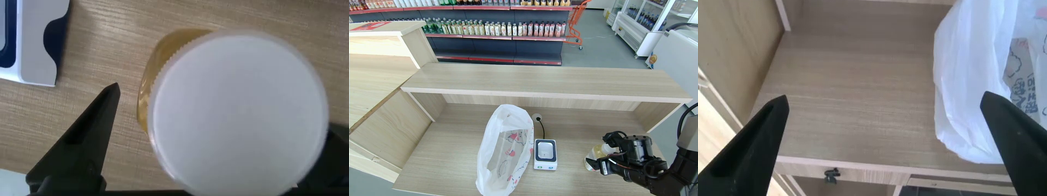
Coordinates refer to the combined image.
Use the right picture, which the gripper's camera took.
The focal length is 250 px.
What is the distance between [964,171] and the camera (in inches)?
16.08

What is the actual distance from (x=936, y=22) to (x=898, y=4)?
0.110 meters

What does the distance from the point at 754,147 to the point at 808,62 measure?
0.468 m

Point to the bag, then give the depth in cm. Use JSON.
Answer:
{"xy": [992, 70], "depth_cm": 34.0}

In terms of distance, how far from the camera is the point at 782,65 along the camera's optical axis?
0.533 metres

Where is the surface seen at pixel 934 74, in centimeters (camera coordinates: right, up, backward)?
(11.1, 4.2, -47.1)

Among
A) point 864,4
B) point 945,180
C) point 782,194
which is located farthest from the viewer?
point 782,194

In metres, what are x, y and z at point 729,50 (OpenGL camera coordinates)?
(-0.247, 0.082, -0.431)

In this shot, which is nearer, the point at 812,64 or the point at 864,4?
the point at 812,64

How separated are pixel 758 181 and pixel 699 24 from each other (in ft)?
1.189

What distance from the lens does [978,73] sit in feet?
1.175

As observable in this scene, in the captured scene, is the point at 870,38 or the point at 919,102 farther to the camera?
the point at 870,38

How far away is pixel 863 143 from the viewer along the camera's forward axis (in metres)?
0.429

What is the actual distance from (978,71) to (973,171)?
163mm

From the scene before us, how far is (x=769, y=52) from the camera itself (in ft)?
1.841

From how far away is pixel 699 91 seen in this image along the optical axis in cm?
38.4

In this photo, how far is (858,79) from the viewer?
51.8cm

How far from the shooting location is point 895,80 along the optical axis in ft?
1.710
